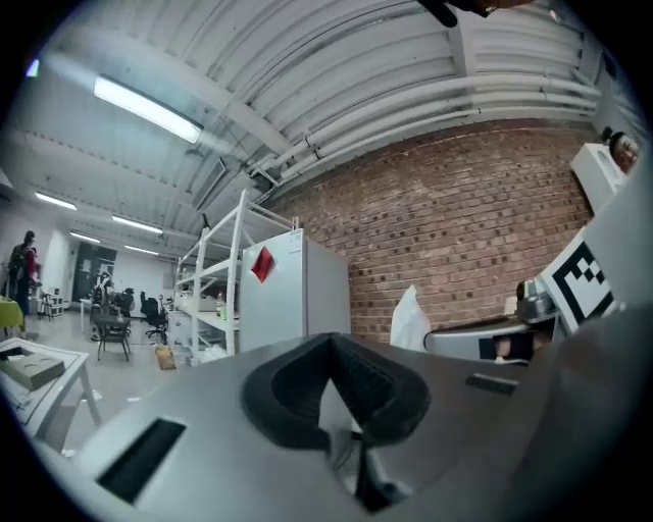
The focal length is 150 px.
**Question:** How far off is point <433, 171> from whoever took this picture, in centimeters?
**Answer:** Somewhere near 95.6 cm.

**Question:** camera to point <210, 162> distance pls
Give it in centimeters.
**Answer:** I'd estimate 154.3 cm.

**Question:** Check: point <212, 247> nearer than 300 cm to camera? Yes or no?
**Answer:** Yes.

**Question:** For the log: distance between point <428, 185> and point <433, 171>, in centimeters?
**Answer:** It's about 13.6 cm.

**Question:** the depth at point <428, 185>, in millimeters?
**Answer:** 968 mm or so.

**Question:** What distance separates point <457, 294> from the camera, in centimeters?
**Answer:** Somewhere near 76.5 cm.

